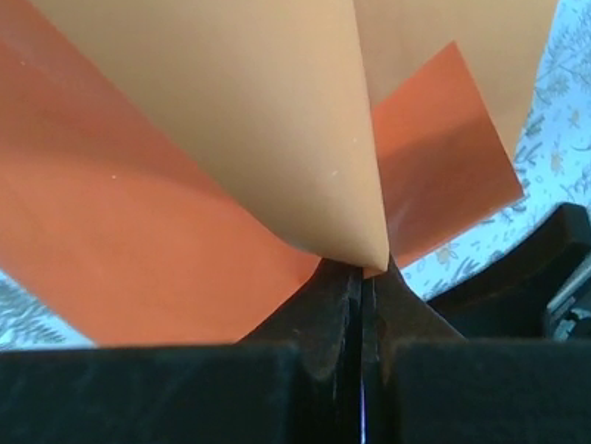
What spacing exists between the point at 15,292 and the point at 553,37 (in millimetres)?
371

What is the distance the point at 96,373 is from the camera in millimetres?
35

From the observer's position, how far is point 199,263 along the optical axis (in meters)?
0.26

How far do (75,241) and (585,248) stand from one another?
0.628ft

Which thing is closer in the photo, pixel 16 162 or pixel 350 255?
pixel 350 255

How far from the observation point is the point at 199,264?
0.26 m

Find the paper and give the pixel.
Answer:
(186, 40)

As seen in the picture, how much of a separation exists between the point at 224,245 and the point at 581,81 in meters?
0.33

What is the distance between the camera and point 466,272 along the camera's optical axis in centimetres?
39.8

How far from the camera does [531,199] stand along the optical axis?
426mm

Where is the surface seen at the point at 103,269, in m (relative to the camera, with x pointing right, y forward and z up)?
(-0.077, 0.246, -0.019)

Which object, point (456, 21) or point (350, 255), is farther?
point (456, 21)

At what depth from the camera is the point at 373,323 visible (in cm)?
8.8

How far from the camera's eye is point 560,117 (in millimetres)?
424

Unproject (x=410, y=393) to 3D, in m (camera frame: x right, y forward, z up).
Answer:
(0.007, 0.033, -0.010)

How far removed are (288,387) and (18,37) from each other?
18.4cm

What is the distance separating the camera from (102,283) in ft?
0.81

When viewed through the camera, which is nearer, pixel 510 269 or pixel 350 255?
pixel 350 255
